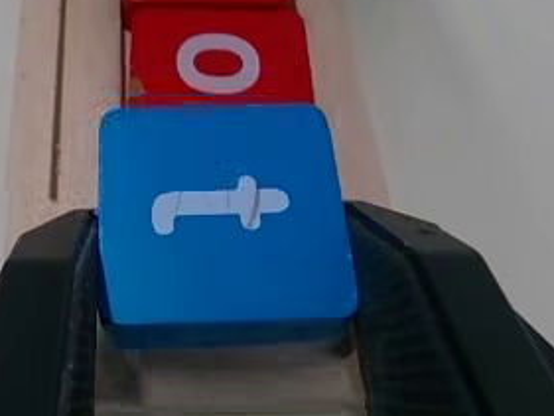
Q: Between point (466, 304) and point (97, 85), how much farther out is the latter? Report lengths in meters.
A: 0.057
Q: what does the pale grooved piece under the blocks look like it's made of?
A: Light wood
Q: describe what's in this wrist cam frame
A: A black gripper has its jaws on either side of a blue block marked with a white letter, with a red block behind it on a light wooden piece.
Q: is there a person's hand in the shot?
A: No, there's no hand in view.
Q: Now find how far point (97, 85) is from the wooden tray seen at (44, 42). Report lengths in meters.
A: 0.015
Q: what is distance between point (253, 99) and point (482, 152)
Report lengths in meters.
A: 0.052
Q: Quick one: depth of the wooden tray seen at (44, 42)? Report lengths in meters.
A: 0.137
